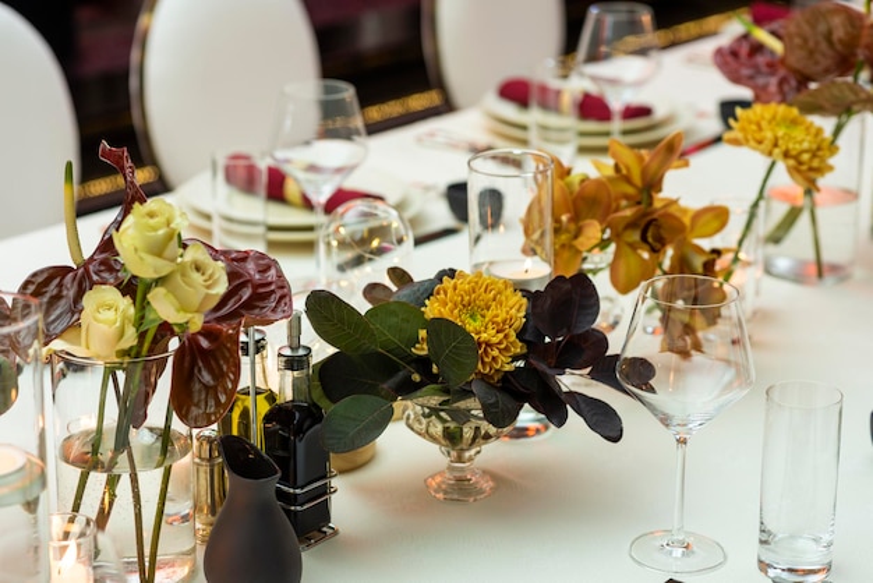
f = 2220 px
For the white plate @ (x=300, y=216) and the flower arrangement @ (x=460, y=352), whose distance to the camera is larger? The white plate
How far away from the viewer does the black cruet set @ (x=275, y=438) sit? 5.9 ft
Say the depth of the drinking glass @ (x=685, y=389). 5.7 ft
Which one's nearer, the surface at (x=36, y=60) or the surface at (x=869, y=62)? The surface at (x=869, y=62)
